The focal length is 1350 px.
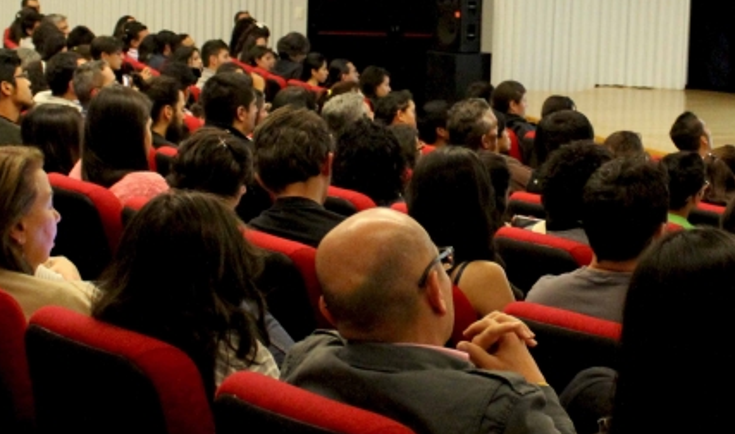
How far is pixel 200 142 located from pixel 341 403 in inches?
77.5

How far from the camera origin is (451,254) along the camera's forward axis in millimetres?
3194

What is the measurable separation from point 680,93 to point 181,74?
23.6 feet

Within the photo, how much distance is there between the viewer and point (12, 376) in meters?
2.46

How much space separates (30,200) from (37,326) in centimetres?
56

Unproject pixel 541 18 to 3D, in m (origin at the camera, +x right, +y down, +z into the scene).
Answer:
(1.86, -2.12, 14.31)

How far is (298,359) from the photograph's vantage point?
2228mm

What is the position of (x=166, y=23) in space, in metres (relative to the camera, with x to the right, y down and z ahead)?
(-2.37, -2.28, 15.98)

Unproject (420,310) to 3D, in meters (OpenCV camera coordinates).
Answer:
(0.08, 0.14, 2.05)

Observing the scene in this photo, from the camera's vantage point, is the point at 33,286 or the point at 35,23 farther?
the point at 35,23

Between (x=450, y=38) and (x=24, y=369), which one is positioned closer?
(x=24, y=369)

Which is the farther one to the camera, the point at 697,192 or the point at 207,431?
the point at 697,192

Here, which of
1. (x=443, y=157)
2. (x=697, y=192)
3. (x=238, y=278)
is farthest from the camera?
(x=697, y=192)

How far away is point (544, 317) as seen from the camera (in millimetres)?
2575

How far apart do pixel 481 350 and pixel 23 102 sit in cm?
365

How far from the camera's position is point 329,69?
36.6 ft

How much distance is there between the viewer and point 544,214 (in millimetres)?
4383

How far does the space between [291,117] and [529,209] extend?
4.03 feet

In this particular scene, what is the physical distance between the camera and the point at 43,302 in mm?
2671

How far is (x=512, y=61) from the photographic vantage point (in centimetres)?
1434

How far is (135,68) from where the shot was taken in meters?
9.24

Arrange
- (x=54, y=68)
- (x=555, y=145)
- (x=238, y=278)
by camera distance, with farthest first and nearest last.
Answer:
(x=54, y=68) > (x=555, y=145) > (x=238, y=278)

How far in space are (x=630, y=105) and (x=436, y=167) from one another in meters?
9.89
